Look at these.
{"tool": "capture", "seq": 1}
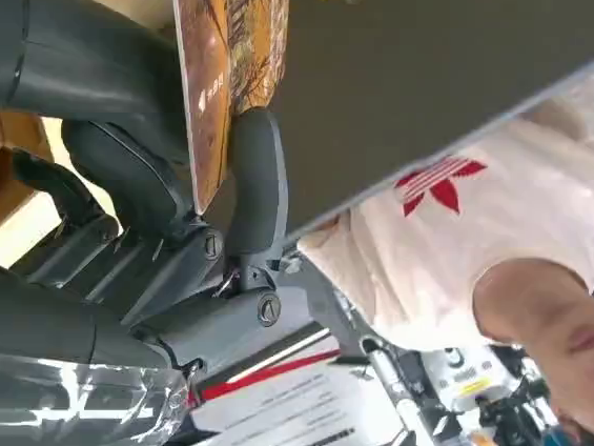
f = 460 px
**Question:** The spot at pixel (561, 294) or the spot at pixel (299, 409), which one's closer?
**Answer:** spot at pixel (561, 294)

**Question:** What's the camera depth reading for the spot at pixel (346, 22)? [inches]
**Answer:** 9.7

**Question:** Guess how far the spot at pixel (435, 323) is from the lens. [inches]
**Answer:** 29.3

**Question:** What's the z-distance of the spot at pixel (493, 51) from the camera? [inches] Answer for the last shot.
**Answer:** 7.7

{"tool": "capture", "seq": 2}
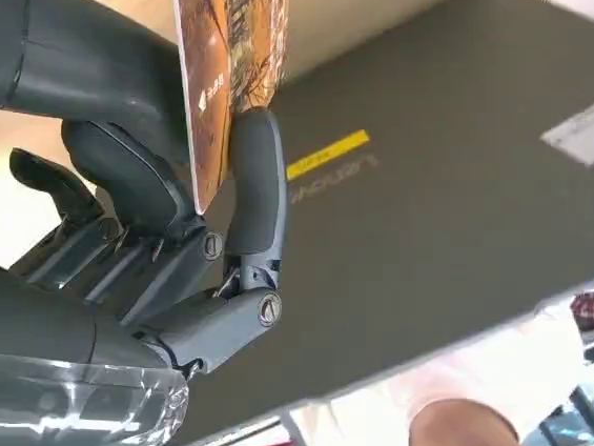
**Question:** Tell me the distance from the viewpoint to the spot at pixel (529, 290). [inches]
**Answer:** 7.7

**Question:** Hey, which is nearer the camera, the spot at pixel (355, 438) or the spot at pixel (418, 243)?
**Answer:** spot at pixel (418, 243)

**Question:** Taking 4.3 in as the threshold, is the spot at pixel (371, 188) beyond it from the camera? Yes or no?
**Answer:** Yes.

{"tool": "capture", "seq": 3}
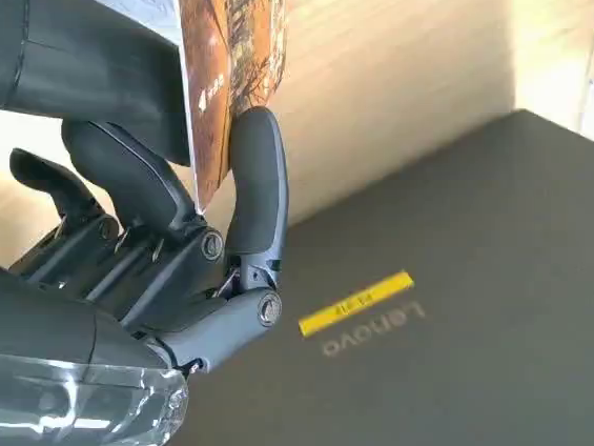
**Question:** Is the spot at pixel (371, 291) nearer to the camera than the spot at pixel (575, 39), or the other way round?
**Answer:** spot at pixel (371, 291)

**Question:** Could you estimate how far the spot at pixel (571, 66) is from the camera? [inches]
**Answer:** 15.1

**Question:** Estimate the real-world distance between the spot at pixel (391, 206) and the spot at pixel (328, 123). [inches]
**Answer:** 3.1

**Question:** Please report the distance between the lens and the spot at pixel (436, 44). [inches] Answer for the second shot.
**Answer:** 13.2

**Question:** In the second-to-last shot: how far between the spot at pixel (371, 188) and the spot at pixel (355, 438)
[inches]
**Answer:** 23.3

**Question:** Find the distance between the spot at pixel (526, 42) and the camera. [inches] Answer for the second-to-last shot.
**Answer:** 11.8

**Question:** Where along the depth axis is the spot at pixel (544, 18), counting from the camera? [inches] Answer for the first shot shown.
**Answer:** 7.5

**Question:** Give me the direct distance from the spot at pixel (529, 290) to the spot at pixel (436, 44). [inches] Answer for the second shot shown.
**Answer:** 8.2

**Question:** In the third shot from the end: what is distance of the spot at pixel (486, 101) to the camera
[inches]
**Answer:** 7.3

